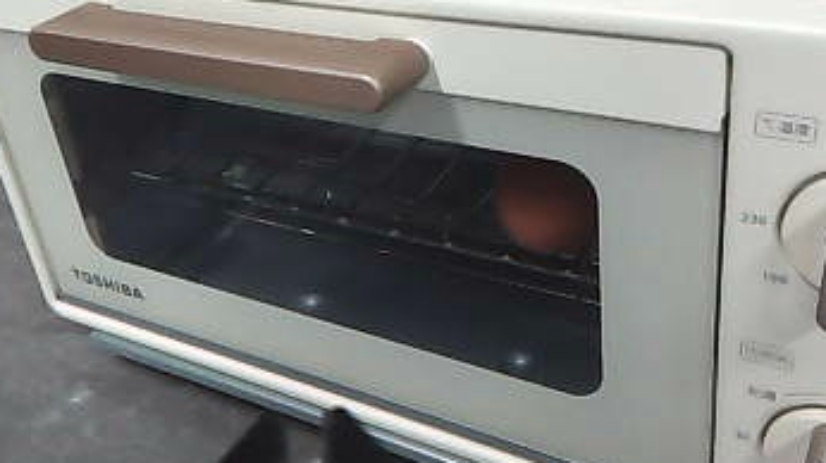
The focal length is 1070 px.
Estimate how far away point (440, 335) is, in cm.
36.9
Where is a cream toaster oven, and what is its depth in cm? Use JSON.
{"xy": [578, 139], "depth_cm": 29.0}
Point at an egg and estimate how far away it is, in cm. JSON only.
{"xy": [547, 201], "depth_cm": 31.1}
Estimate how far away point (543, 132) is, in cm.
29.5
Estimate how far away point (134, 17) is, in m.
0.352
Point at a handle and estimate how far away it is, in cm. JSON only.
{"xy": [356, 75], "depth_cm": 28.7}
